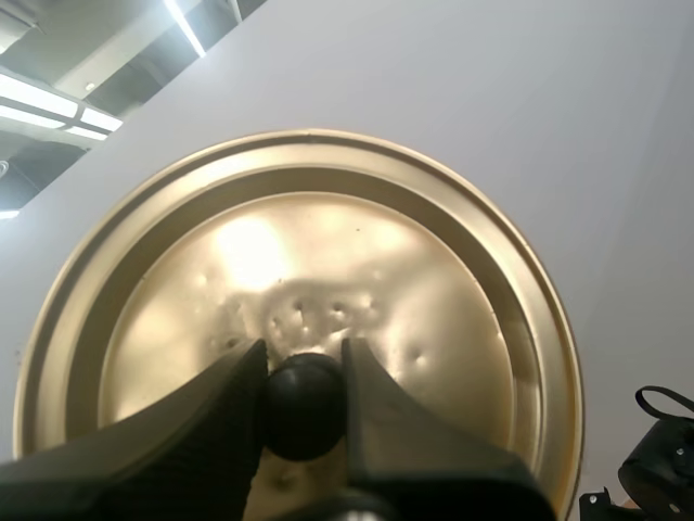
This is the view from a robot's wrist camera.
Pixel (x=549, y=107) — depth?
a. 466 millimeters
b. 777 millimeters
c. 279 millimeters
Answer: a. 466 millimeters
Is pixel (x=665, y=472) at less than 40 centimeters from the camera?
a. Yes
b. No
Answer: a. Yes
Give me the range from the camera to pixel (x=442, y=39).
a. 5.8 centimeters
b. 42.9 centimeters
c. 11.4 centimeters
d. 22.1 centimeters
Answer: b. 42.9 centimeters
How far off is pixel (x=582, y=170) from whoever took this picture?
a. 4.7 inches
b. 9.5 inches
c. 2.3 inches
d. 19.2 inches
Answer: d. 19.2 inches
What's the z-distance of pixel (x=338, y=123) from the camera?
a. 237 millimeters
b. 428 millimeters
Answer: b. 428 millimeters
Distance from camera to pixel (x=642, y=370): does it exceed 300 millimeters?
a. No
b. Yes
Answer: b. Yes
